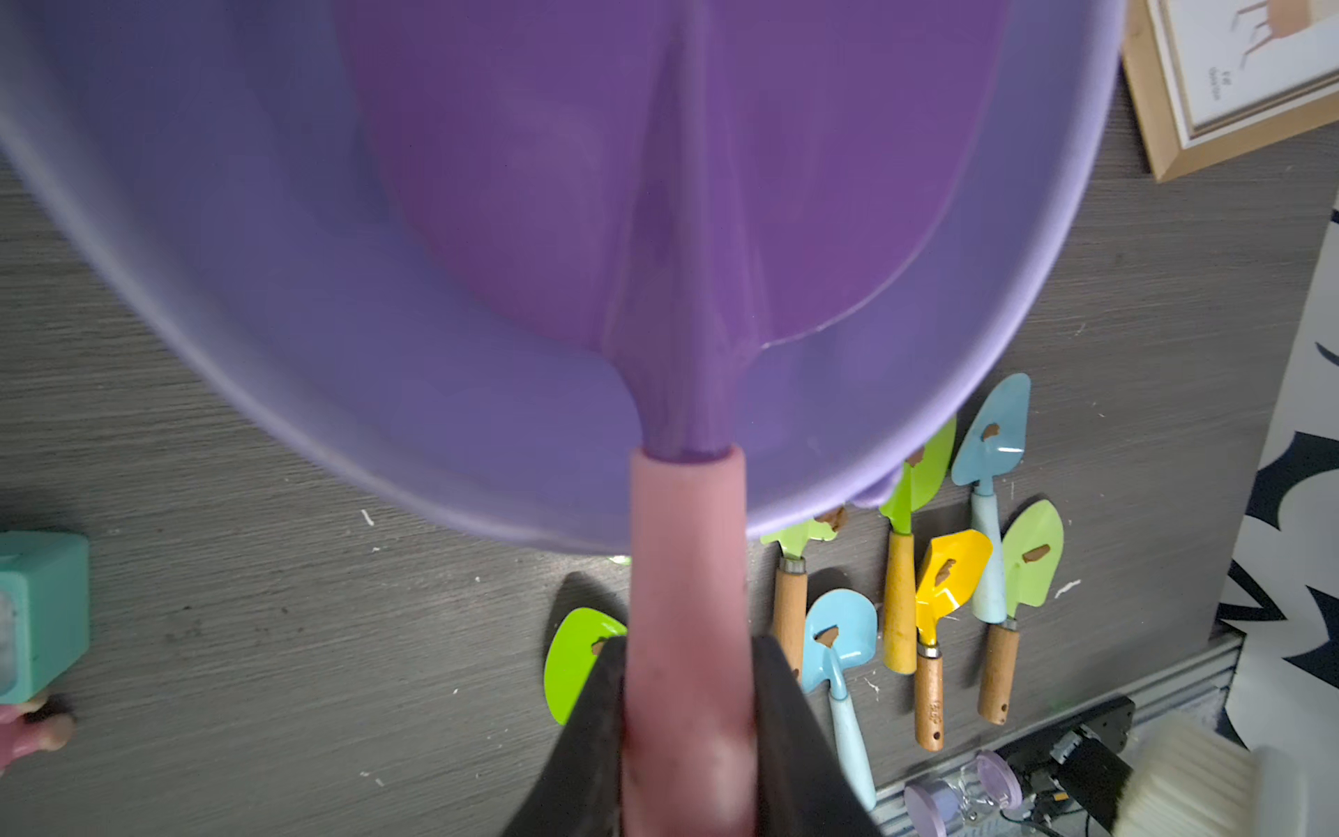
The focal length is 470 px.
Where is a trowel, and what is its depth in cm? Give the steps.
Pixel: (1034, 538)
Opposite edges: (978, 713), (1047, 500)
Size in pixels = √((1047 - 978)² + (713 - 500)²) = 224 px
Real size ≈ 19.3 cm
Distance = focal length · real size / size in pixels = 470 · 19.3 / 224 = 40.5 cm
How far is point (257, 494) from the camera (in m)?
0.225
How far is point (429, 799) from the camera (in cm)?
29.6
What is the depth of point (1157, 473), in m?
0.464
